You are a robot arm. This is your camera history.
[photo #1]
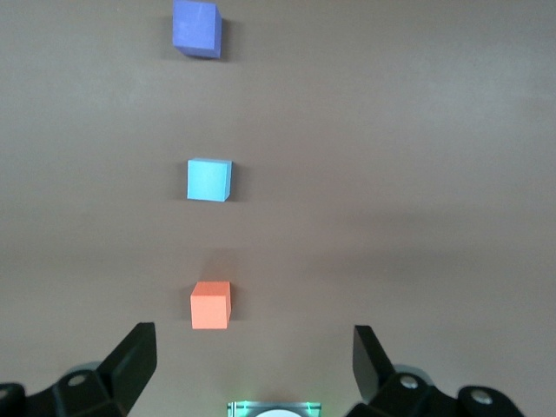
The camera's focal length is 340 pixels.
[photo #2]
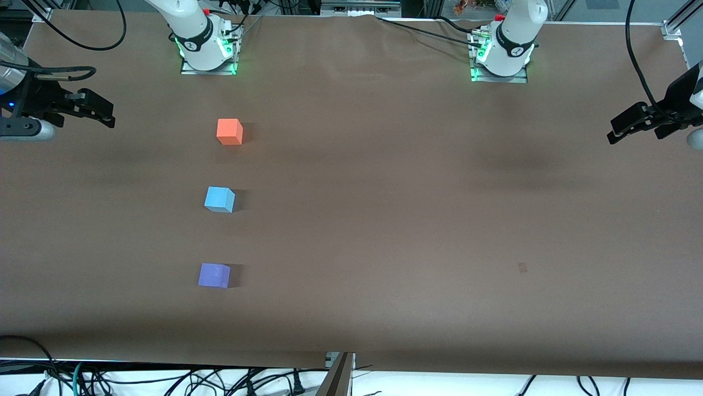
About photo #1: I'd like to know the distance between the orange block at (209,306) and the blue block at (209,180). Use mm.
218
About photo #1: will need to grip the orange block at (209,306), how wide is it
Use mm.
68
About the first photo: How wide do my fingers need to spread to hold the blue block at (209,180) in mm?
67
